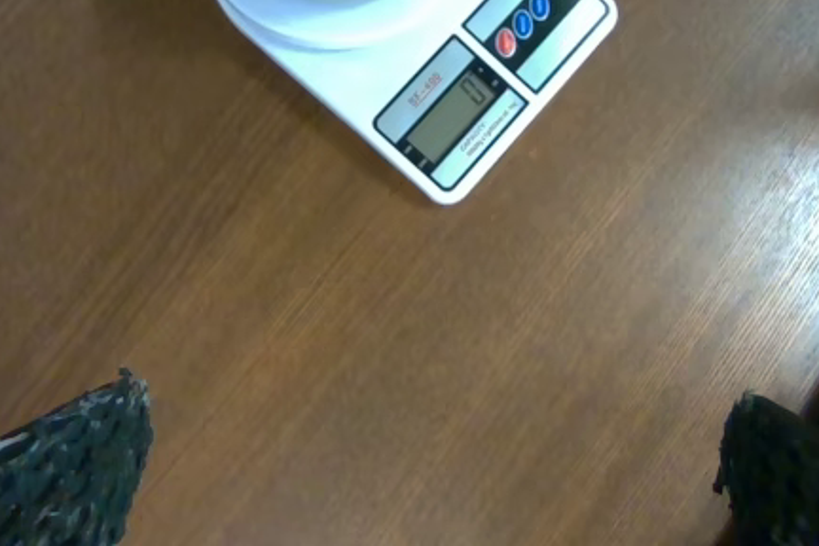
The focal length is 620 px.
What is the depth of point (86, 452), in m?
0.079
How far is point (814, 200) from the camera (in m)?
0.352
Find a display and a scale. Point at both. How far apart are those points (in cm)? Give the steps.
Display: pixel (469, 99), depth ≈ 33.2 cm
Scale: pixel (435, 63), depth ≈ 33.0 cm
Gap in the image plane ≈ 2.6 cm
Depth gap = 33.2 − 33.0 = 0.2 cm
Total distance = √(gap in the image plane² + depth gap²) = √(2.6² + 0.2²) = 2.6 cm
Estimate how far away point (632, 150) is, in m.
0.351
